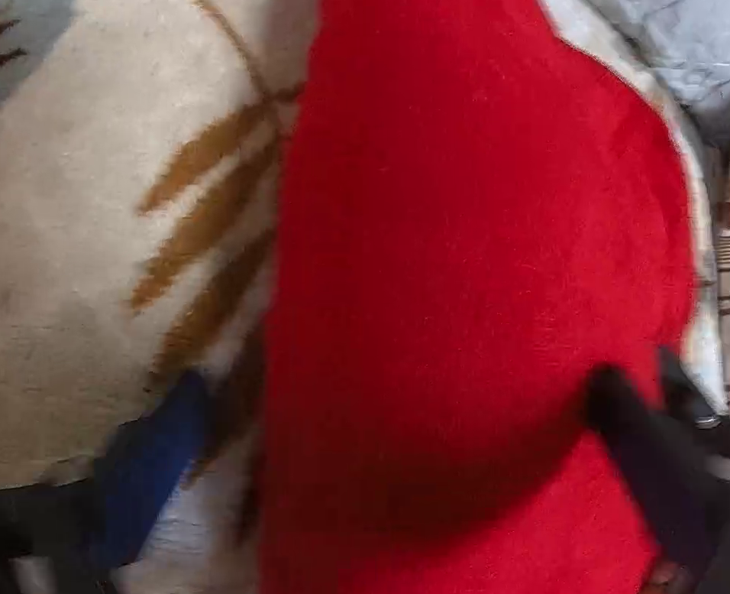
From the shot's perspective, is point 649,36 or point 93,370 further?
point 649,36

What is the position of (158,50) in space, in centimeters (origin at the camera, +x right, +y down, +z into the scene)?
(-5.9, -6.6, 10.9)

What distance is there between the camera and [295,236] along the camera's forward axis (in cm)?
10.7

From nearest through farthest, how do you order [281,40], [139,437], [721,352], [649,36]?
[139,437]
[281,40]
[649,36]
[721,352]

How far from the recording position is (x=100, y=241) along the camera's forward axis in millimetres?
102

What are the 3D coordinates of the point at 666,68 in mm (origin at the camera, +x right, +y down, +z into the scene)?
(251, -184, 298)

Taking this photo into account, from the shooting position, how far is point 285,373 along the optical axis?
0.344 ft

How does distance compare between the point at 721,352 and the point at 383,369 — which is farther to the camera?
the point at 721,352

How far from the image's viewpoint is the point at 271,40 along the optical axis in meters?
0.13

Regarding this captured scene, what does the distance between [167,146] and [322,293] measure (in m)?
0.06

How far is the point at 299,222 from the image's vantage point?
10.7 cm

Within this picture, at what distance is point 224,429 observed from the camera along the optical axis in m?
0.12

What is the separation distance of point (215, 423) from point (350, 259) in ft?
0.19

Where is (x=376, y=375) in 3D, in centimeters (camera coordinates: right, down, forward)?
(0.2, 1.6, 9.5)

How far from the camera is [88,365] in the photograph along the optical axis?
0.10 m

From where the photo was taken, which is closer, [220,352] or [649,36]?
[220,352]

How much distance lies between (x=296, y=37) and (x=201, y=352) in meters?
0.10

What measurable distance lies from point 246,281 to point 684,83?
406 millimetres

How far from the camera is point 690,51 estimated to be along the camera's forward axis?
27.2 centimetres

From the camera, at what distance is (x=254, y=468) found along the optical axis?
11.9 cm

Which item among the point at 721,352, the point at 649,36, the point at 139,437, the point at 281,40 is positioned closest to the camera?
the point at 139,437

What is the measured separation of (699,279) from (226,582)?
1.161 feet

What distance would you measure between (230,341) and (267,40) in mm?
90
